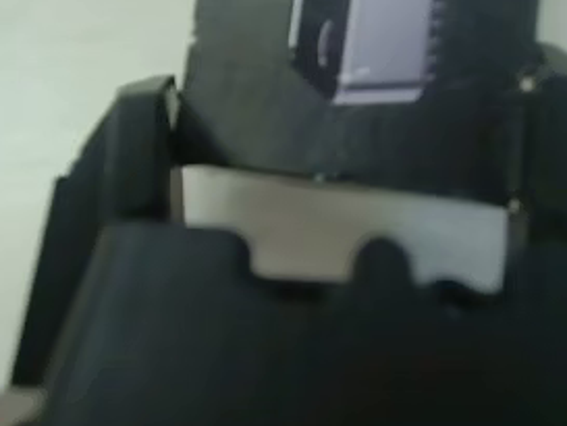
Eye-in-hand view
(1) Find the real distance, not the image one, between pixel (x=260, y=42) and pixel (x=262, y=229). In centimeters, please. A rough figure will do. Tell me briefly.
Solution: Straight-line distance, pixel (x=260, y=42) to pixel (x=262, y=229): 6 cm.
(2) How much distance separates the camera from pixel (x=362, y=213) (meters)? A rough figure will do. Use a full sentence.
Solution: In this image, the depth of pixel (x=362, y=213) is roughly 0.15 m.
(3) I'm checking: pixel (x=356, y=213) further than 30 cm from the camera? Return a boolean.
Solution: false
